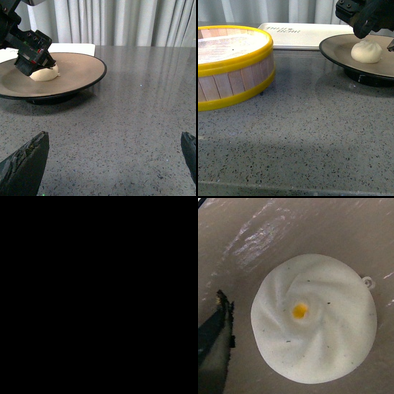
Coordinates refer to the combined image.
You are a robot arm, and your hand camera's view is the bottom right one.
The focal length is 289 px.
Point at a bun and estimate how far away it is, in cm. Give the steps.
Position in the image: (314, 319)
Opposite edges: (293, 258), (334, 379)
Apparent size = √((334 − 293)² + (379 − 258)²) = 128 px
Physical size ≈ 5.6 cm
Depth = focal length × physical size / apparent size = 289 × 5.6 / 128 = 12.6 cm
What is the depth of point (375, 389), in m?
0.13
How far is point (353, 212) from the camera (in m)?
0.16
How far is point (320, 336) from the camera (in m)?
0.12
